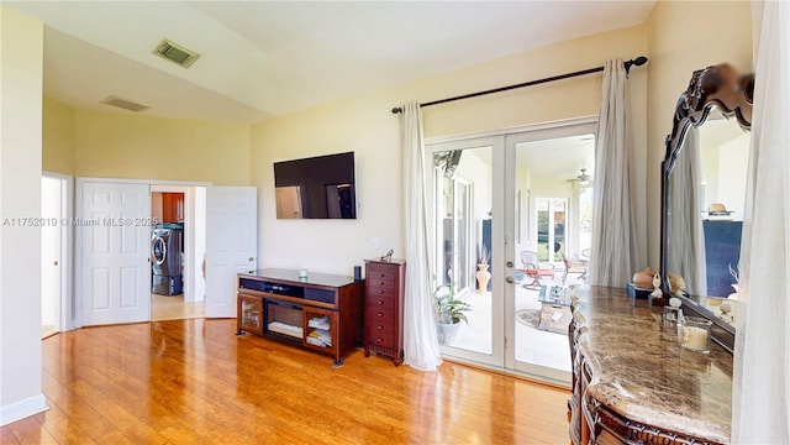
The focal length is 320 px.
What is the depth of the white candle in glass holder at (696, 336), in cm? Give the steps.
Endpoints: (694, 317), (694, 351)
Real size ≈ 12.7 cm
Size in pixels = 351 - 317 = 34 px
Distance = focal length · real size / size in pixels = 320 · 12.7 / 34 = 119.5 cm
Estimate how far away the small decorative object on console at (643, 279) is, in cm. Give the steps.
Endpoints: (632, 278), (653, 278)
Real size ≈ 13.4 cm
Size in pixels = 653 - 632 = 21 px
Distance = focal length · real size / size in pixels = 320 · 13.4 / 21 = 204.2 cm
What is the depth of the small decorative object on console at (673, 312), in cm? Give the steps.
Endpoints: (672, 296), (672, 325)
Real size ≈ 13.7 cm
Size in pixels = 325 - 296 = 29 px
Distance = focal length · real size / size in pixels = 320 · 13.7 / 29 = 151.2 cm
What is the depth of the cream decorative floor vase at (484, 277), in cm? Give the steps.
Endpoints: (483, 263), (483, 292)
Real size ≈ 30.2 cm
Size in pixels = 292 - 263 = 29 px
Distance = focal length · real size / size in pixels = 320 · 30.2 / 29 = 333.2 cm
